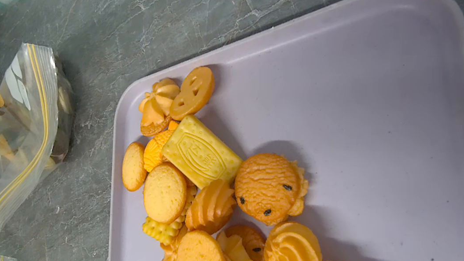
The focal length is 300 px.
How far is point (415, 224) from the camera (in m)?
0.155
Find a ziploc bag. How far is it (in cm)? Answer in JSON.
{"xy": [29, 129], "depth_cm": 31.3}
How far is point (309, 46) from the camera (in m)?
0.202
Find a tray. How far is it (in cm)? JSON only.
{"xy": [346, 91], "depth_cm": 18.4}
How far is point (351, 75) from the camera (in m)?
0.183
